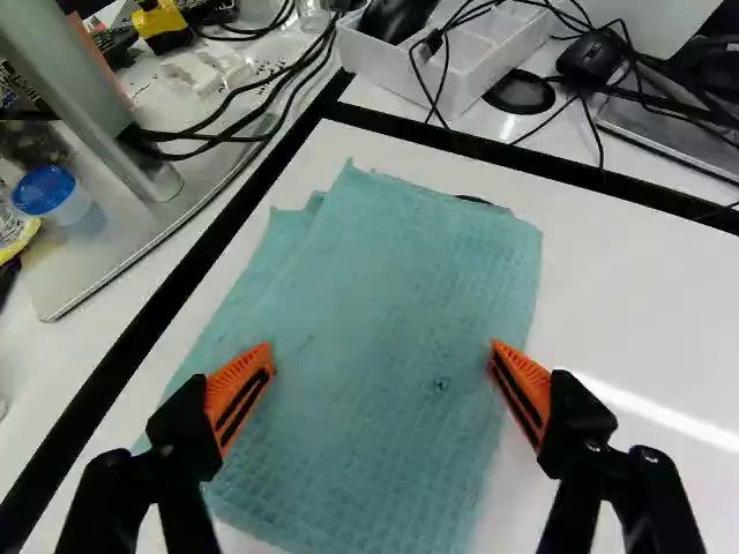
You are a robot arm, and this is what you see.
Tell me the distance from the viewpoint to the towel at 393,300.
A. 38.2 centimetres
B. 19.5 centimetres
B. 19.5 centimetres
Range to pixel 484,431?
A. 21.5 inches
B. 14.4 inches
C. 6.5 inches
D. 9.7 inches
C. 6.5 inches
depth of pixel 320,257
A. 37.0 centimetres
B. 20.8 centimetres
B. 20.8 centimetres
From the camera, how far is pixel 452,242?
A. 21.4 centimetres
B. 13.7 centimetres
A. 21.4 centimetres
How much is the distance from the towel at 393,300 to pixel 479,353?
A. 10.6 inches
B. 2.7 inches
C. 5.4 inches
B. 2.7 inches
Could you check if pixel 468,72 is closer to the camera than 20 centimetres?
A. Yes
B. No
B. No
